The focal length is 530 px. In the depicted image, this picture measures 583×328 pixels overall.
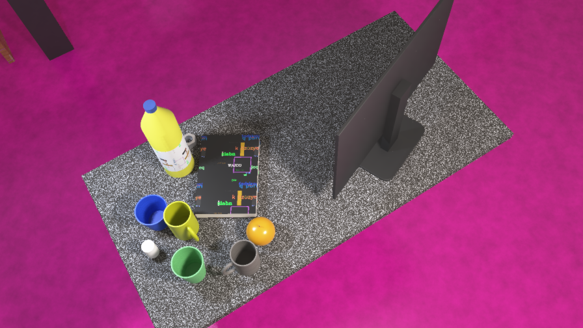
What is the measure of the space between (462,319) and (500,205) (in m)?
0.534

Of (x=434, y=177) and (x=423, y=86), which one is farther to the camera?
(x=423, y=86)

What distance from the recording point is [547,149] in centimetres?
242.3

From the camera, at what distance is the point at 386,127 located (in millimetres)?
1426

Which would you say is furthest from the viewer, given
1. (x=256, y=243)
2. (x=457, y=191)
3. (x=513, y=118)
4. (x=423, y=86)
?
(x=513, y=118)

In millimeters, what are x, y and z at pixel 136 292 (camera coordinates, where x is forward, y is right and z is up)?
(2205, -645, -534)

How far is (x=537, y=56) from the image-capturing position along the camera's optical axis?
2662 mm

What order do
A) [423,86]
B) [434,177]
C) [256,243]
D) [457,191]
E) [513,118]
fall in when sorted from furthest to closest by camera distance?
1. [513,118]
2. [457,191]
3. [423,86]
4. [434,177]
5. [256,243]

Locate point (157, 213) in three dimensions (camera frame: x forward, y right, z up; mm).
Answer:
(1476, -372, -137)

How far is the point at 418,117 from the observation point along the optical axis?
1584mm

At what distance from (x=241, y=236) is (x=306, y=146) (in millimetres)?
330

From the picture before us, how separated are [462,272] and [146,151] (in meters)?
1.374

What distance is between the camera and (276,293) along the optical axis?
7.143 ft

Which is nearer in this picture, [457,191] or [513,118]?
[457,191]

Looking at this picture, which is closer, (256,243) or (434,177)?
(256,243)

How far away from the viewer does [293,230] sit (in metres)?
1.438

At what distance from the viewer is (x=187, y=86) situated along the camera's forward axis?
2.677m

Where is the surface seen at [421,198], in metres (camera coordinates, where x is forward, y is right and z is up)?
(2.339, 0.575, -0.154)

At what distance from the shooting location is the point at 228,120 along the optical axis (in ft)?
5.281

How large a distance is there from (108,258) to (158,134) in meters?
1.166

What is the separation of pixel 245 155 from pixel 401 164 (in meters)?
0.445

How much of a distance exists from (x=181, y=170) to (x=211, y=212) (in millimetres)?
157

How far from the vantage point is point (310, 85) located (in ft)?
5.431
